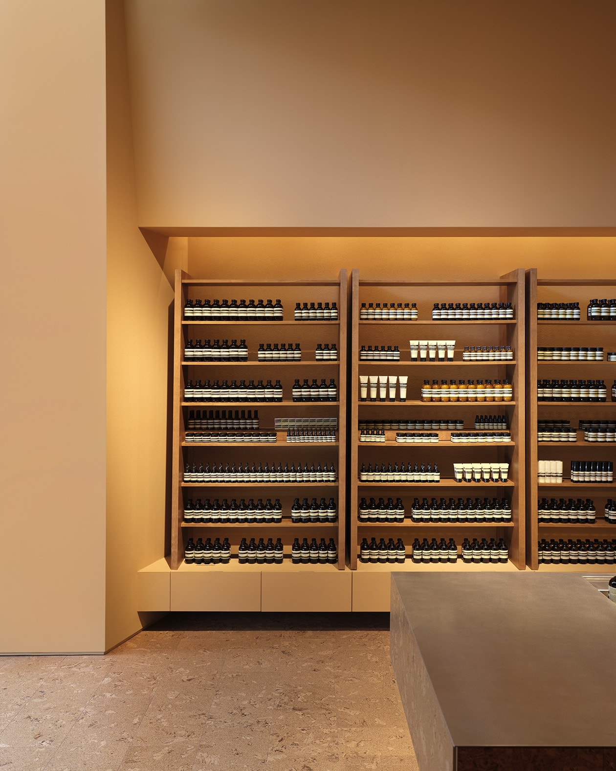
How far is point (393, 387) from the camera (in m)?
4.523
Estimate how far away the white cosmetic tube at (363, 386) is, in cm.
450.4
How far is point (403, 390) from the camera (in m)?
4.531
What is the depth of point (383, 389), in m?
4.523
